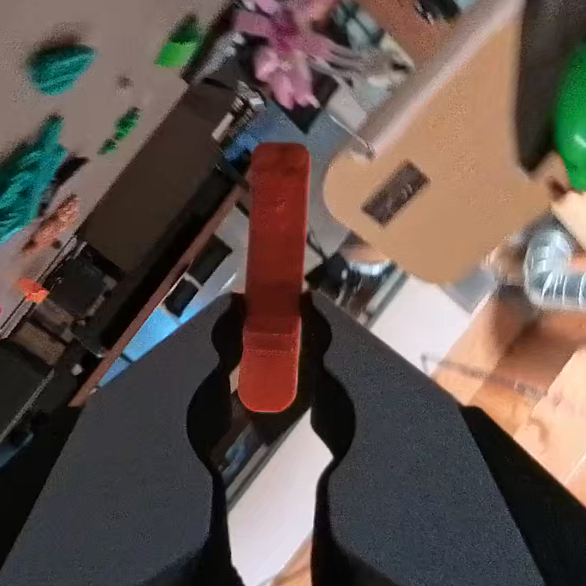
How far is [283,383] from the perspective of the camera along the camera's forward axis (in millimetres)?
143

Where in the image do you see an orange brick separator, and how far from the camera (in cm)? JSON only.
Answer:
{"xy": [273, 273], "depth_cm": 15.3}

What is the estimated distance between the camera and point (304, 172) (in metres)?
0.153

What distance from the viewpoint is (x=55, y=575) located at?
0.064m

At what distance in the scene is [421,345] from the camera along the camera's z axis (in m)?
4.440

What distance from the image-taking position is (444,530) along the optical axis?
72mm

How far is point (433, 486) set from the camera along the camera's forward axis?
0.079 metres

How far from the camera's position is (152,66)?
1.030 feet
